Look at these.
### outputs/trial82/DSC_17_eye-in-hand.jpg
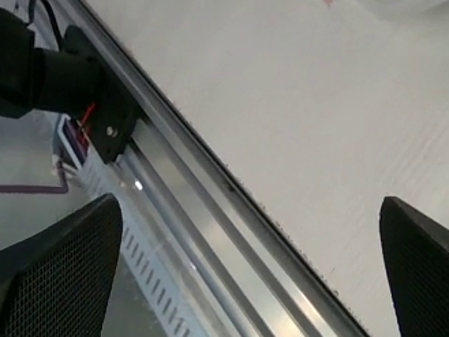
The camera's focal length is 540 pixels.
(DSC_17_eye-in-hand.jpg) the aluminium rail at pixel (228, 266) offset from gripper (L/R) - left: 0.7in
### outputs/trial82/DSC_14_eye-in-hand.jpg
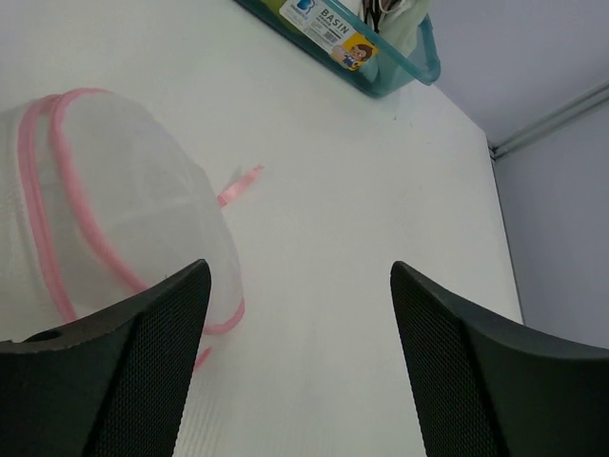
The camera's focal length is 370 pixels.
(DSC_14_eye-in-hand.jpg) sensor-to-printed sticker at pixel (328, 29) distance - 17.4in
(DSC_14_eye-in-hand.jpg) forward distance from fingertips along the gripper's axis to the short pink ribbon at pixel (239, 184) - 6.3in
